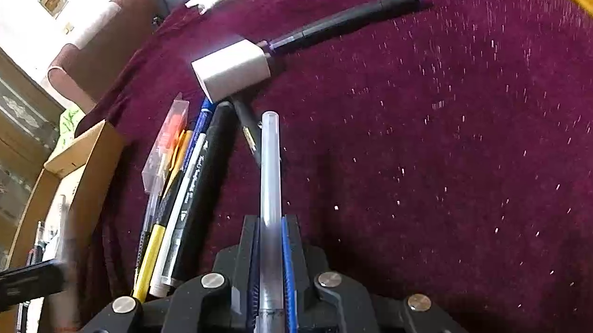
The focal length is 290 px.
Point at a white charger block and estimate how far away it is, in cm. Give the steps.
Pixel: (239, 65)
Edges: (199, 84), (264, 54)
Apparent size = √((264 - 199)² + (84 - 54)²) = 72 px
Actual size ≈ 5.8 cm
Distance = focal length · actual size / apparent size = 290 · 5.8 / 72 = 23.4 cm
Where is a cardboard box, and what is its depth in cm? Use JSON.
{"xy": [92, 154], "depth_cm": 26.1}
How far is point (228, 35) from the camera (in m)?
0.36
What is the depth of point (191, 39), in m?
0.43
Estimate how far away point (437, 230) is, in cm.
10.7
